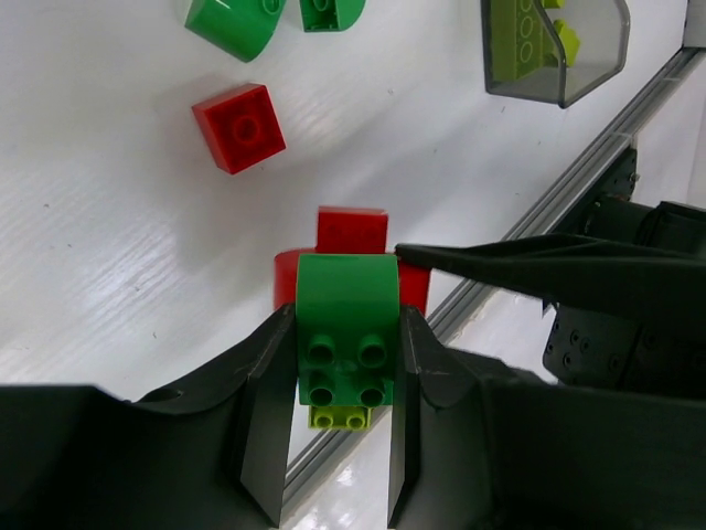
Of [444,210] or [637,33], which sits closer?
[444,210]

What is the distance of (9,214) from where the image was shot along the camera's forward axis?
17.6 cm

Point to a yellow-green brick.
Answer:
(339, 417)

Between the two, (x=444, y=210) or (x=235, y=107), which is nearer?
(x=235, y=107)

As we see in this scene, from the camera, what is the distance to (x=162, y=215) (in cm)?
21.4

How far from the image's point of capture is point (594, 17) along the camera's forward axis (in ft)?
0.98

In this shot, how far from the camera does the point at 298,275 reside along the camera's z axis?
5.31 inches

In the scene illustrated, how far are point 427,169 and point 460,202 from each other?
0.06 metres

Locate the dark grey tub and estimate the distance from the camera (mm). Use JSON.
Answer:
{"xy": [596, 57], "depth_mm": 311}

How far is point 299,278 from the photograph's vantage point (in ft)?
0.44

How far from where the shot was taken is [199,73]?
20.1 cm

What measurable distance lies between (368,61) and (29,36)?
16.5 centimetres

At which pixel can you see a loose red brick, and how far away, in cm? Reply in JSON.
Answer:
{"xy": [238, 127], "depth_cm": 20.1}

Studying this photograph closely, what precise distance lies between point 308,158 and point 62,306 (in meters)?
0.15

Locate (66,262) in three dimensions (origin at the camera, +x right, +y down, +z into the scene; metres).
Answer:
(-0.130, -0.003, 0.195)

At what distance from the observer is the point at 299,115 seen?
9.45 inches

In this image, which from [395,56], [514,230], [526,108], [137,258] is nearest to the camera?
[137,258]

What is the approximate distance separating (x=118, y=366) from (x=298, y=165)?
147mm

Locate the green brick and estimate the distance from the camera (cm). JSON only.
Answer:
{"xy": [346, 289], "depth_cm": 13.3}

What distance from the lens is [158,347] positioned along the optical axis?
0.784 ft

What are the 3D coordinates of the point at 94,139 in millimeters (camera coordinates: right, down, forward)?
(-111, -56, 184)
